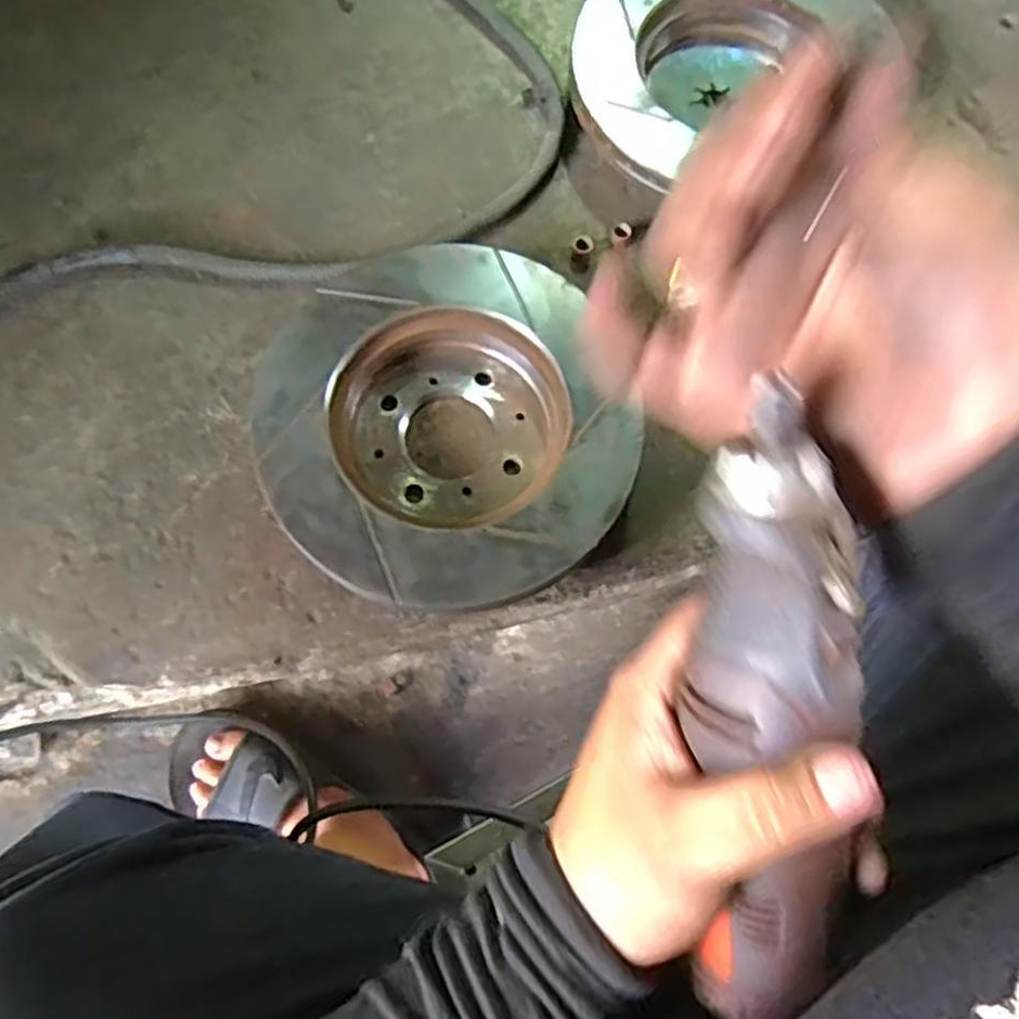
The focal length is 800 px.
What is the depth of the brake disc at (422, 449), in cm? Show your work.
Edge pixels: (249, 425), (644, 425)
Actual span ≈ 27.0 cm
Apparent span = 644 - 249 = 395 px
Distance = focal length × actual span / apparent span = 800 × 27.0 / 395 = 54.7 cm
